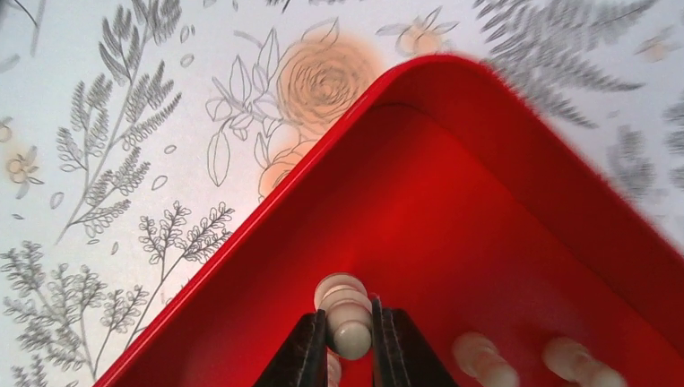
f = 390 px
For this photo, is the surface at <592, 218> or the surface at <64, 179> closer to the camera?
The surface at <592, 218> is closest.
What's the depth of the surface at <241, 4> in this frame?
Estimated at 14.9 cm.
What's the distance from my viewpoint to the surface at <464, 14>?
The camera is 15.6 cm from the surface at <464, 14>.
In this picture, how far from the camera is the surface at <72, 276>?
It's about 14.2 cm away.
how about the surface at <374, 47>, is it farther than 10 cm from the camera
yes
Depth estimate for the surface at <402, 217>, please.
It's roughly 14.8 cm from the lens.
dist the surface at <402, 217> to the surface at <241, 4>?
10.3 cm
